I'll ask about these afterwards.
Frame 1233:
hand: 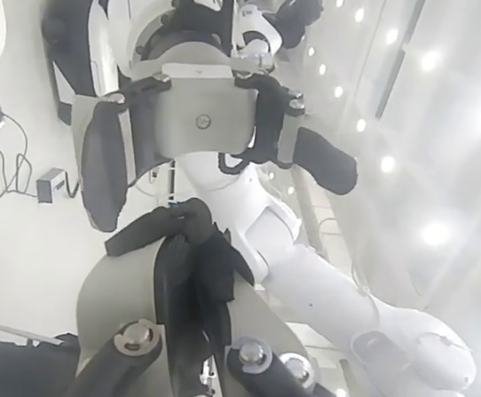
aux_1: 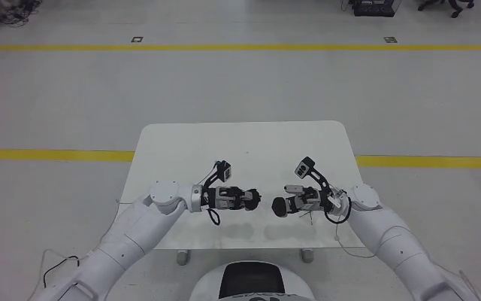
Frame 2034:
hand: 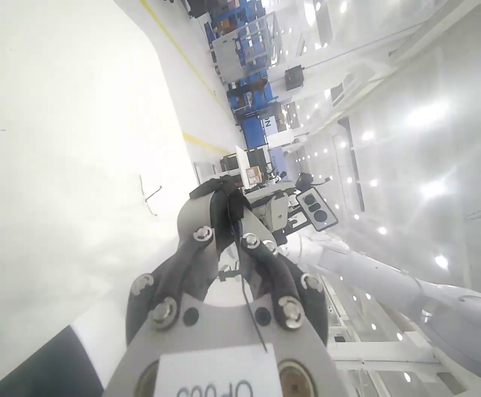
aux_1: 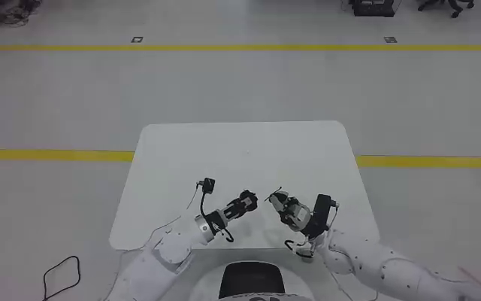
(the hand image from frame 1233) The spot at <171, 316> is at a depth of 0.11 meters.
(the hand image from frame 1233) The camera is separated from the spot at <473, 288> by 4.16 meters.
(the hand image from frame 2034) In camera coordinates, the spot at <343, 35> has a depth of 4.23 meters.
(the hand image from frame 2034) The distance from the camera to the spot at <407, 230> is 3.68 meters.
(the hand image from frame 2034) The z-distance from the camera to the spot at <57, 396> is 0.18 meters.
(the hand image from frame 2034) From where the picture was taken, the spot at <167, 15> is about 2.36 meters away.
